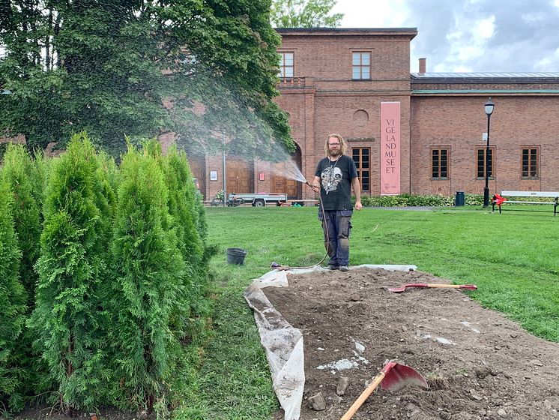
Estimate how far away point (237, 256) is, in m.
6.980
